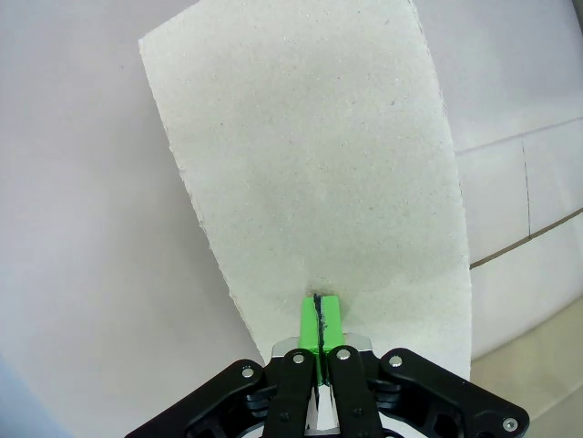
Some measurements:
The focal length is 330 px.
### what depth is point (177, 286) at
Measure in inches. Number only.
9.8

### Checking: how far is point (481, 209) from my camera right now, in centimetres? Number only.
23.5

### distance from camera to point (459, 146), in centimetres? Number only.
21.9

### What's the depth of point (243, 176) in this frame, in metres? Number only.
0.139

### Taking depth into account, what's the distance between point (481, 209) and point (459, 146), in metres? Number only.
0.056

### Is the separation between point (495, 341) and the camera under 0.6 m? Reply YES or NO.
YES

